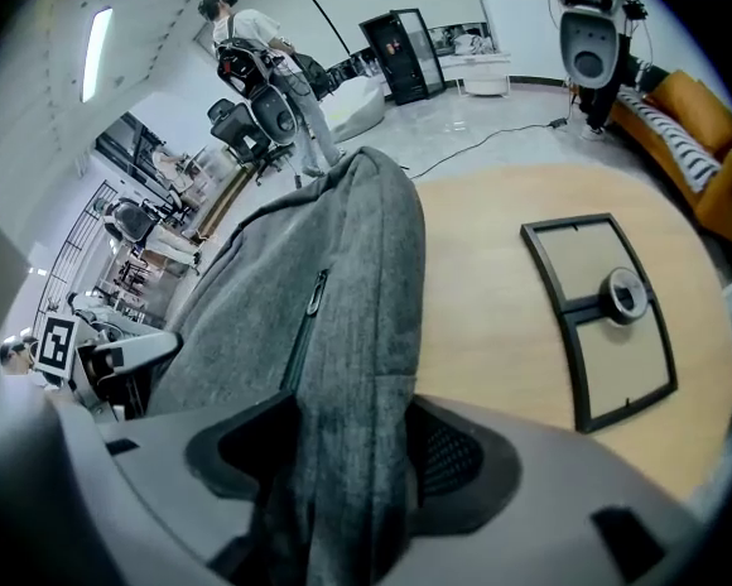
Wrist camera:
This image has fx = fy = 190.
estimated depth of pixel (236, 217) - 192.7 cm
pixel (514, 398) camera range - 11.8 cm
farther from viewpoint pixel (264, 148) vs pixel (476, 379) - Pixel (264, 148)
estimated depth of pixel (210, 249) - 194.6 cm
pixel (428, 164) distance from viewpoint - 95.5 cm
pixel (505, 306) observed depth - 15.1 cm
